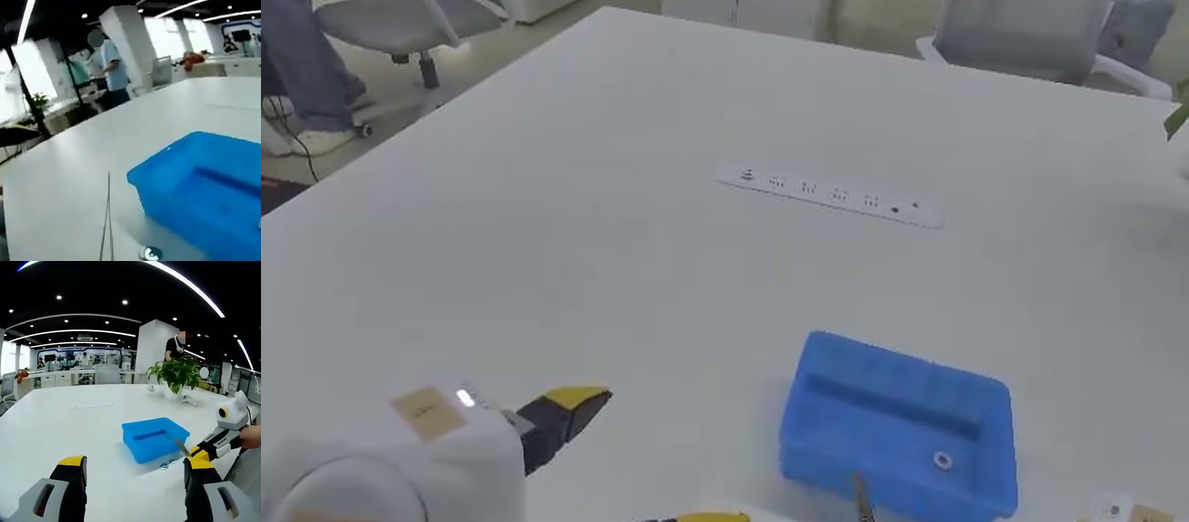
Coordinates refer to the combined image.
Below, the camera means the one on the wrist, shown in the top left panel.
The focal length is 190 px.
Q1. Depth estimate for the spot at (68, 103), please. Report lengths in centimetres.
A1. 216.5

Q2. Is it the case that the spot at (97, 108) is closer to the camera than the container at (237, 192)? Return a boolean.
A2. False

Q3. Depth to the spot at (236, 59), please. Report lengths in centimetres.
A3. 216.9

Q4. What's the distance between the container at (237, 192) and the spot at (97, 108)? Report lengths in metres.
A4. 2.138

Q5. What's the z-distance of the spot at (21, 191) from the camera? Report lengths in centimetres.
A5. 34.3

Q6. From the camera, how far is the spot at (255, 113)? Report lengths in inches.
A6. 15.4

